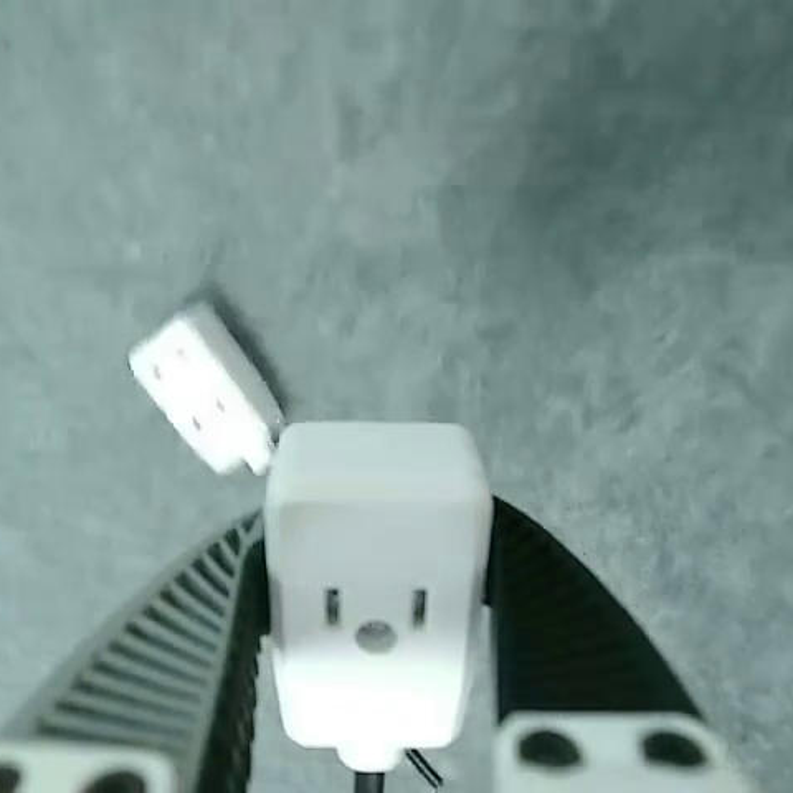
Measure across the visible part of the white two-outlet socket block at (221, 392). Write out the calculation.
True span ≈ 3.5 cm
Endpoints: (175, 427), (254, 368)
Span in the image = sqrt((254 - 175)^2 + (427 - 368)^2) = 99 px
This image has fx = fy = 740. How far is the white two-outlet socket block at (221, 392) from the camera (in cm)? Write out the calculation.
Depth = focal length * true span / span in the image = 740 * 3.5 / 99 = 26.2 cm
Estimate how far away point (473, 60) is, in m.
0.22
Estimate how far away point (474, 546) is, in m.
0.11
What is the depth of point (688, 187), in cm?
21.4
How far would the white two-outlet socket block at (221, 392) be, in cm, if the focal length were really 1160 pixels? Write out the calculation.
Depth = focal length * true span / span in the image = 1160 * 3.5 / 99 = 41.0 cm
